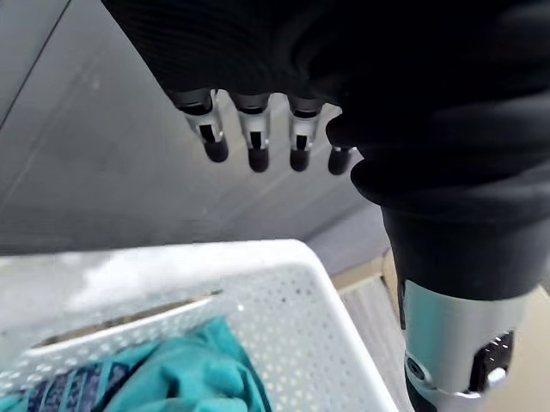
(1) Which of these is closer to the viewer: the surface at (514, 95) or the surface at (56, 170)?
Solution: The surface at (514, 95).
(2) farther from camera: the surface at (273, 215) or the surface at (14, 205)?
Solution: The surface at (273, 215).
(3) need distance the surface at (14, 205) to the surface at (514, 95)
[cm]
Solution: 38.5 centimetres.
(4) Please give distance of the surface at (56, 170) from the surface at (211, 195). [cm]
Solution: 16.2 centimetres.
(5) Tell me how far into the scene the surface at (211, 195) sits, measured from the camera. [cm]
Solution: 35.6 centimetres.
